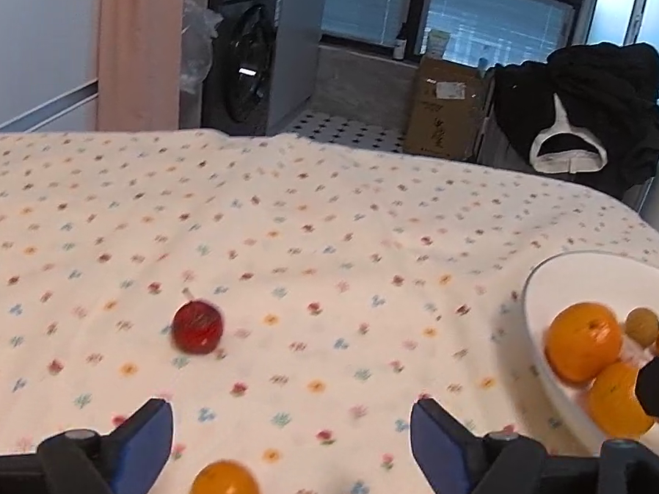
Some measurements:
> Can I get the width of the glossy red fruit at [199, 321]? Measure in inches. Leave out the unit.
1.0
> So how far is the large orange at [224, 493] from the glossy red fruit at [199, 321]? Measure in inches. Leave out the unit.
3.8
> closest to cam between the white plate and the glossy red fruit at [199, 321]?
glossy red fruit
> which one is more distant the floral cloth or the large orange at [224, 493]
floral cloth
